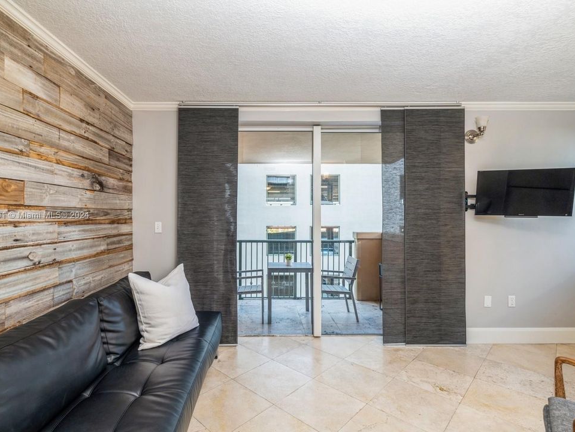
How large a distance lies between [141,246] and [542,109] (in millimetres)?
4477

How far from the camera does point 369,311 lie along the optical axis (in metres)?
3.21

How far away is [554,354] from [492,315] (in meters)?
0.56

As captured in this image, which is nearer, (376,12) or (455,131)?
(376,12)

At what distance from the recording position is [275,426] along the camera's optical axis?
170 centimetres

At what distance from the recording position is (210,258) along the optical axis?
9.00 ft

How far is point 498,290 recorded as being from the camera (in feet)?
9.45

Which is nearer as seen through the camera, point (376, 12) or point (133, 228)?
point (376, 12)

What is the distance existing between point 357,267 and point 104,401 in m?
2.56

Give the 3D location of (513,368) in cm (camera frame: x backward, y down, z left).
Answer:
(-240, 135, -200)

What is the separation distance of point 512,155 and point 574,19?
1542 mm

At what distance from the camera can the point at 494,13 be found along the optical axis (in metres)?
1.56

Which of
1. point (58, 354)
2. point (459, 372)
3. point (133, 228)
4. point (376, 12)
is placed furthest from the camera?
point (133, 228)

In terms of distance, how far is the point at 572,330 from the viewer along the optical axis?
112 inches

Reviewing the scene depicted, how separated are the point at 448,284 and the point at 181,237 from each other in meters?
2.81

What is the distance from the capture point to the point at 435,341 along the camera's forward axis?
9.13 feet

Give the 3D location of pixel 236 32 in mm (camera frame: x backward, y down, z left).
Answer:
(-1696, -1171, 325)

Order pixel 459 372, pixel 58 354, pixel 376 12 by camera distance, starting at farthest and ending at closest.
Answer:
1. pixel 459 372
2. pixel 376 12
3. pixel 58 354

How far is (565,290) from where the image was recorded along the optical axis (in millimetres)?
2874

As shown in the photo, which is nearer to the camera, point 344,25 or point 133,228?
point 344,25

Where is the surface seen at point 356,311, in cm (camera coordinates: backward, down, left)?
(-321, 115, -82)

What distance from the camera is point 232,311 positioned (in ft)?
9.00

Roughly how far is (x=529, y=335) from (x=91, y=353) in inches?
156
